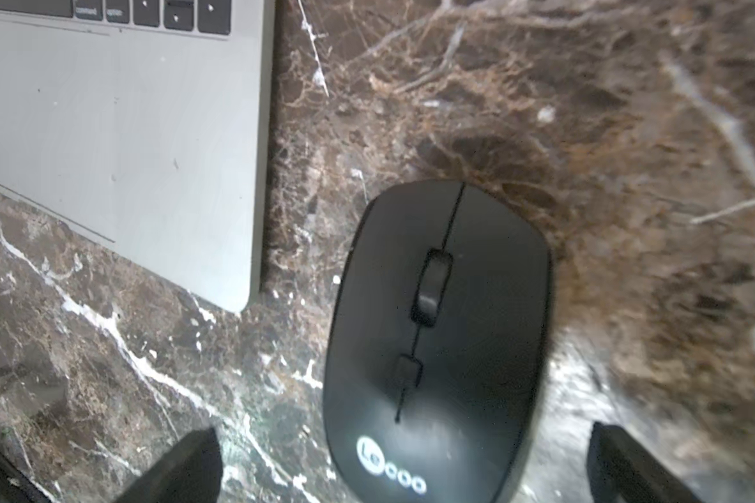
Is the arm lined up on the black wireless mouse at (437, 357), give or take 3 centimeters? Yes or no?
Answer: Yes.
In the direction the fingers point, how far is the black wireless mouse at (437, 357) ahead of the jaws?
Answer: About 0.6 inches.
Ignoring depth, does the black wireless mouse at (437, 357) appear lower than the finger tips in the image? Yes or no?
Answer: No.
